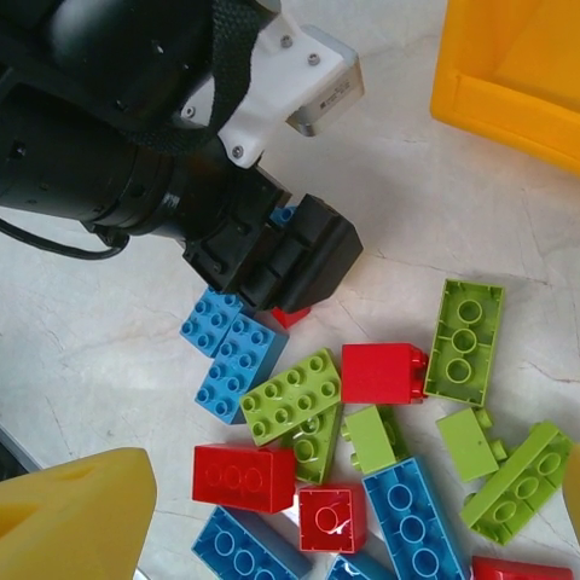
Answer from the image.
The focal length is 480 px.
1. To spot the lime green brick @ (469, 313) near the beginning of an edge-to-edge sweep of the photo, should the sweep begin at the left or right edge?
right
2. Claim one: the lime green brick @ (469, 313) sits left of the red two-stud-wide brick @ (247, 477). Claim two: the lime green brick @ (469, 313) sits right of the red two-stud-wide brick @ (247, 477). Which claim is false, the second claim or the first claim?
the first claim
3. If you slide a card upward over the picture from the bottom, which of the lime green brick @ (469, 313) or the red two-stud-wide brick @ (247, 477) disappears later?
the lime green brick
